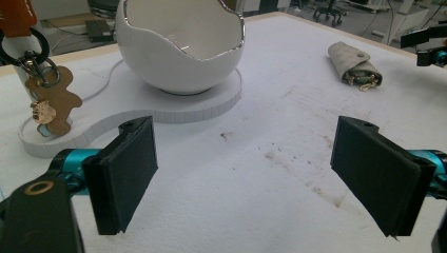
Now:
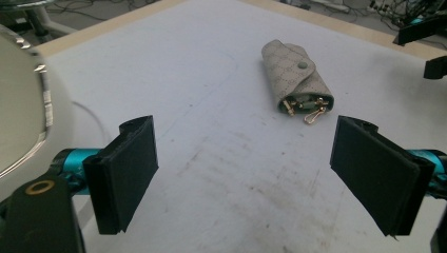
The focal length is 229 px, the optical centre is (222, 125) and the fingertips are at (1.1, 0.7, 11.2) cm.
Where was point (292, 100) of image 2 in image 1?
[352, 75]
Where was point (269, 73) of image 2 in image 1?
[335, 60]
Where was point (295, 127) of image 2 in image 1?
[353, 91]
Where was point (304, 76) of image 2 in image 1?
[362, 60]
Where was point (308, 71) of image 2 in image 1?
[364, 58]
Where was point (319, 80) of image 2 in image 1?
[372, 66]
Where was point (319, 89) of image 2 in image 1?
[372, 69]
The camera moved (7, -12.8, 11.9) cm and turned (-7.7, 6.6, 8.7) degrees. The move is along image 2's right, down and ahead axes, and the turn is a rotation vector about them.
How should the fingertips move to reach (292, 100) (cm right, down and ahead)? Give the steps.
In image 1: (352, 75)
Lens distortion: small
Without the rotation = (352, 75) rotated by (7.7, -6.6, -8.7) degrees = (313, 28)
Parallax in y = 28 - 100 = -72 px
Pixels from centre = 28 - 125 = -97 px
Depth = (focal length × move down - pixels from centre × move ahead) / parallax = (229 × (-12.8) - (-97) × 11.9) / (-72) = (-2931.2 - (-1154.3)) / (-72) = -1776.9 / (-72) = 24.7 cm
Right of the camera = (x - centre x) × depth / focal length = (292 - 222) × 24.7 / 229 = 7.6 cm
Down from the camera = (y - centre y) × depth / focal length = (100 - 125) × 24.7 / 229 = -2.7 cm
Offset = (right, down, depth) - fingertips = (7.6, -2.7, 24.7) - (1.1, 0.7, 11.2) = (6.5, -3.4, 13.5) cm
Between the fingers? no
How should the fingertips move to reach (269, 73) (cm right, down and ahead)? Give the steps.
In image 1: (335, 60)
Lens distortion: small
Without the rotation = (335, 60) rotated by (7.7, -6.6, -8.7) degrees = (296, 14)
Parallax in y = 14 - 73 = -59 px
Pixels from centre = 14 - 125 = -111 px
Depth = (focal length × move down - pixels from centre × move ahead) / parallax = (229 × (-12.8) - (-111) × 11.9) / (-59) = (-2931.2 - (-1320.9)) / (-59) = -1610.3 / (-59) = 27.3 cm
Right of the camera = (x - centre x) × depth / focal length = (269 - 222) × 27.3 / 229 = 5.6 cm
Down from the camera = (y - centre y) × depth / focal length = (73 - 125) × 27.3 / 229 = -6.2 cm
Offset = (right, down, depth) - fingertips = (5.6, -6.2, 27.3) - (1.1, 0.7, 11.2) = (4.5, -6.9, 16.1) cm
Between the fingers? no
